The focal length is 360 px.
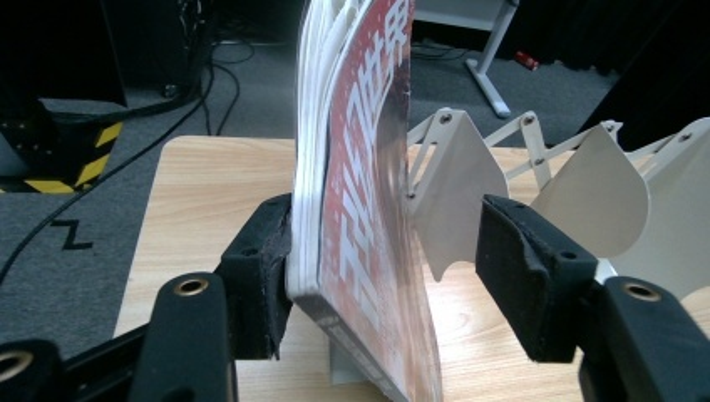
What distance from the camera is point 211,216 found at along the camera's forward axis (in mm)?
355

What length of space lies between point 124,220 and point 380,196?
1078mm

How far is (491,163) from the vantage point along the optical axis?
0.245 m

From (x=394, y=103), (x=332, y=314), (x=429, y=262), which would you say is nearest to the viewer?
(x=332, y=314)

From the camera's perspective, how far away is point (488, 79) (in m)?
1.871

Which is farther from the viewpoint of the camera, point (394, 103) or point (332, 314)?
point (394, 103)

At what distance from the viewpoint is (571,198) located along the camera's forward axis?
33.5 cm

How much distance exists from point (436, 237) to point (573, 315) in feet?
0.840

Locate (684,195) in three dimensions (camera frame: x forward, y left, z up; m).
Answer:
(0.335, -0.305, 0.006)

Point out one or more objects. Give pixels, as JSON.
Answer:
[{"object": "magazine", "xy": [369, 208]}]

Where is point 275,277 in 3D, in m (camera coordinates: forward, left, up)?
(0.076, 0.017, -0.016)

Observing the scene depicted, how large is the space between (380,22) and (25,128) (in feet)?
4.256

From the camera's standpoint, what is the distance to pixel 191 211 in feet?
1.161

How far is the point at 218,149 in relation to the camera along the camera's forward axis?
413 millimetres

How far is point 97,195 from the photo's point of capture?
41.67 inches

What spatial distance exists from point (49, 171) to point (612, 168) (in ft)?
4.423

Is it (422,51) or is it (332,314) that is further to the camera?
(422,51)

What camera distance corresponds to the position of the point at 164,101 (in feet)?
4.472
